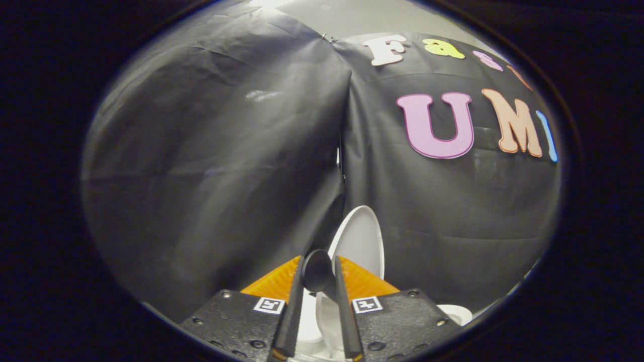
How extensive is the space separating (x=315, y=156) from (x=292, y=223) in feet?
0.734

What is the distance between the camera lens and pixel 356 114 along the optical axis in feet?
1.873

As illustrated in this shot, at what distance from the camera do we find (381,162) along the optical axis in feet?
1.816

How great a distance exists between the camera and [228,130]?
30.8 centimetres

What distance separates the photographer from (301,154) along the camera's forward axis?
0.421 metres

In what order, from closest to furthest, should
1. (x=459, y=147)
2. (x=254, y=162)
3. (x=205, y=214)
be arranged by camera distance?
(x=205, y=214)
(x=254, y=162)
(x=459, y=147)

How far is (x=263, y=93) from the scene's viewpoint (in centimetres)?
37.8

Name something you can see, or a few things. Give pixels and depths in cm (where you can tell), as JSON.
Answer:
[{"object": "white toilet lid", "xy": [361, 240]}, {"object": "round black handle", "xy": [316, 275]}, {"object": "black cloth booth wall", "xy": [216, 166], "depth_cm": 28.2}]

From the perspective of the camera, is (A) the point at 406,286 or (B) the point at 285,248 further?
(A) the point at 406,286

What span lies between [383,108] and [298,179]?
1.607 ft

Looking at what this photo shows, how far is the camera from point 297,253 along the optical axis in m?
0.362

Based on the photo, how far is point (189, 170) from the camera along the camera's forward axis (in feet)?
0.799

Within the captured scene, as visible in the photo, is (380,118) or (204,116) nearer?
(204,116)

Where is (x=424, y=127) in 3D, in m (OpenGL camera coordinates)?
(0.357, 0.237, -0.480)

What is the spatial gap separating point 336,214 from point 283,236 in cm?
18.7

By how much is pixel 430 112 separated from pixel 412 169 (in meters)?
0.276

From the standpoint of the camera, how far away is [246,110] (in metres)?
0.340

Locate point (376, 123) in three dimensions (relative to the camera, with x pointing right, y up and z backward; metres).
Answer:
(0.194, 0.272, -0.576)
